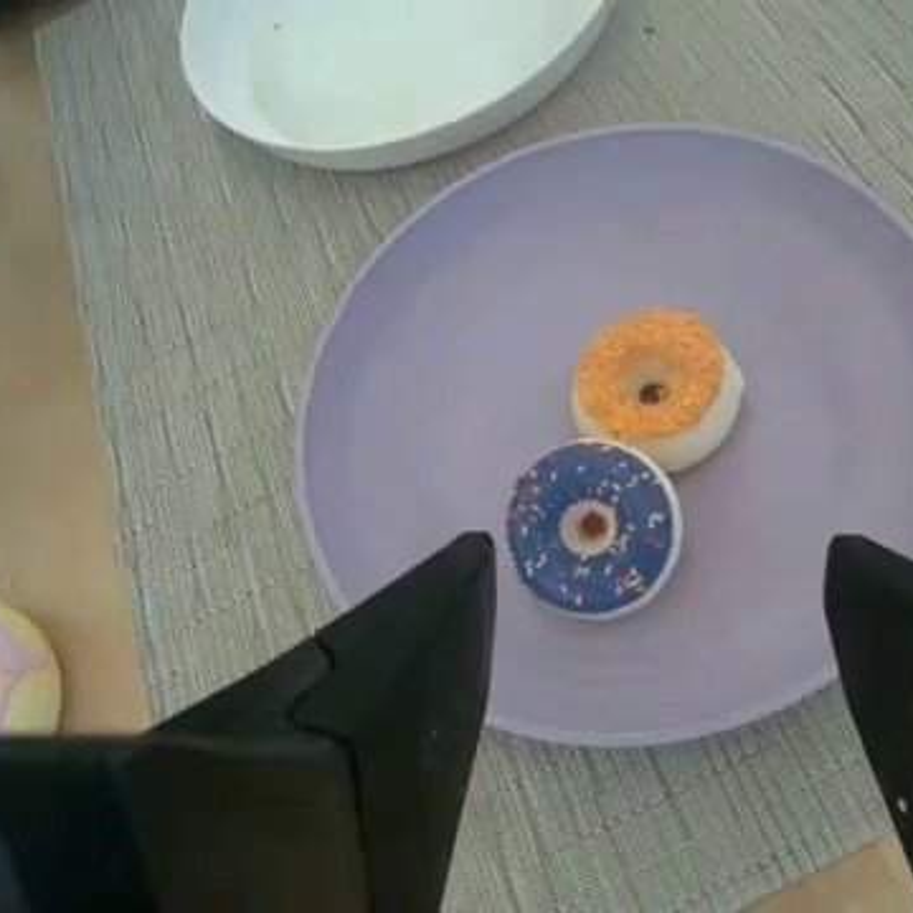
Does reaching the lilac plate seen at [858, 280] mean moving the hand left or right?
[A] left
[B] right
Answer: B
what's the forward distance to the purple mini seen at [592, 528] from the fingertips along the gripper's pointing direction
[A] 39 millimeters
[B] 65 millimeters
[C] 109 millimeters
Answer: C
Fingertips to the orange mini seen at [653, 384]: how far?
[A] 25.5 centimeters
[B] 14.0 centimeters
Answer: B
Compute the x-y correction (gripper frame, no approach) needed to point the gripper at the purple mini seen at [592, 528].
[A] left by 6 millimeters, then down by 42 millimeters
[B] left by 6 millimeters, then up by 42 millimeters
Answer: A
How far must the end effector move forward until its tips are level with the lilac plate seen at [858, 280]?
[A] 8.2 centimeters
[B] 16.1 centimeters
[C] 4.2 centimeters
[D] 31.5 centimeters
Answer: B
